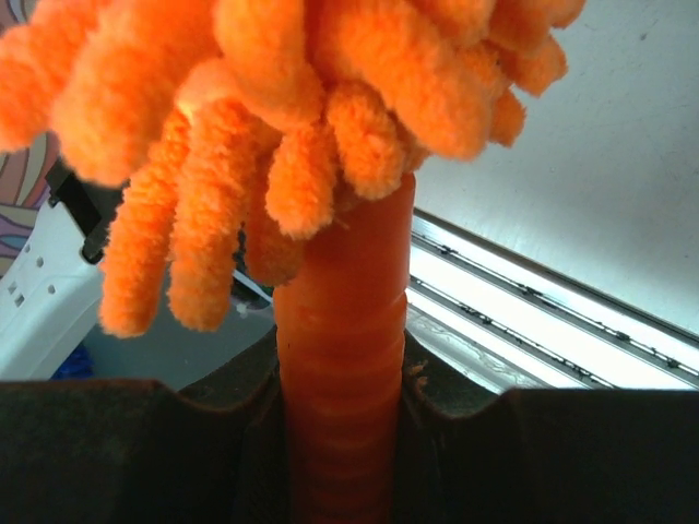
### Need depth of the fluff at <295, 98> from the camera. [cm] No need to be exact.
5

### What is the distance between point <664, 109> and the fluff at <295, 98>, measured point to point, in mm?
232

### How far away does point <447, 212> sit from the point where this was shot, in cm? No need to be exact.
28

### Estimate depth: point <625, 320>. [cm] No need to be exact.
24

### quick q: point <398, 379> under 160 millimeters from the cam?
Yes.

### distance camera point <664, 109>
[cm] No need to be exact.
21

